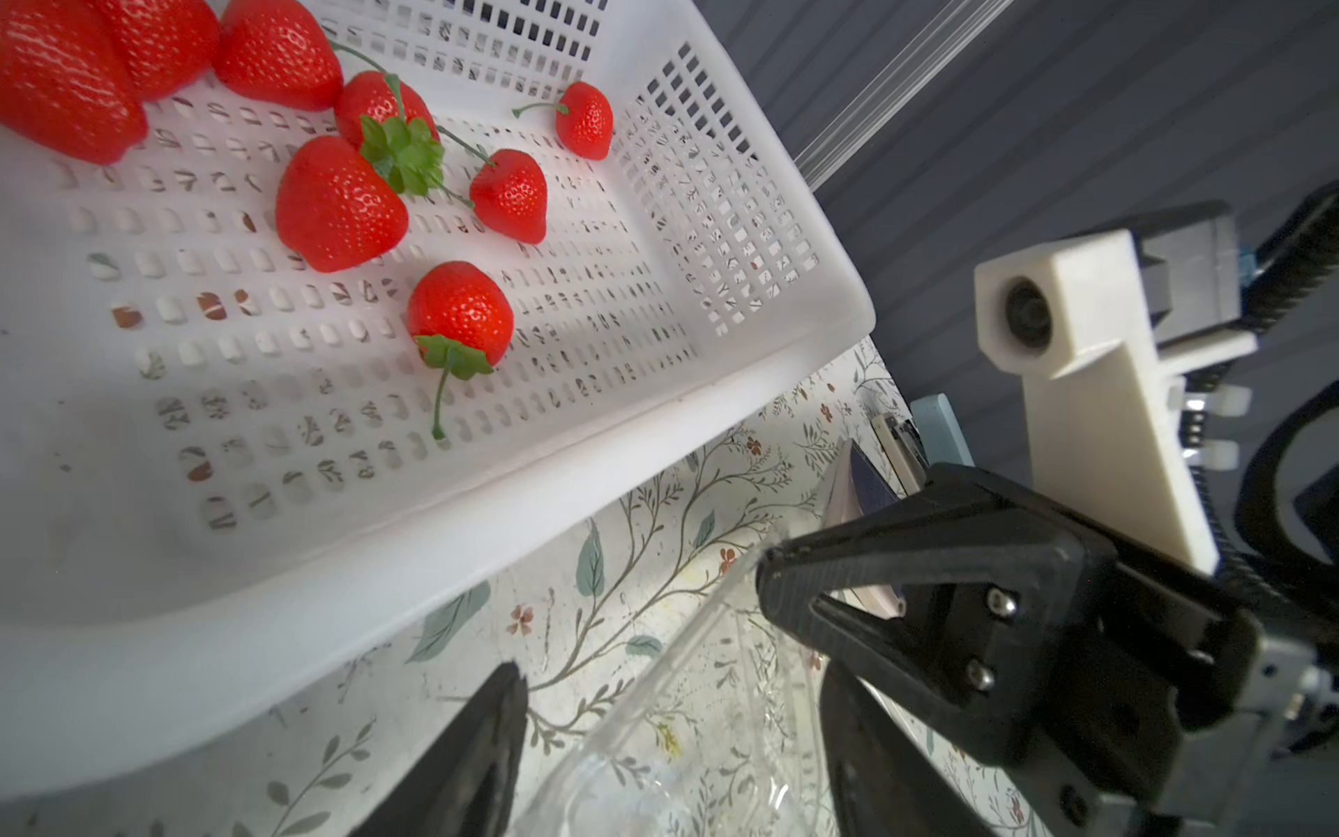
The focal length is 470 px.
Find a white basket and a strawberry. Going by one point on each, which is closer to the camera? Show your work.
White basket: pixel (239, 513), depth ≈ 14.1 cm
Strawberry: pixel (341, 219), depth ≈ 16.1 cm
Comparison: 14.1 < 16.1
Closer to the camera: white basket
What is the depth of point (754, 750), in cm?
22.4
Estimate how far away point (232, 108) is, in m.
0.181
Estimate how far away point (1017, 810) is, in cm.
35.3
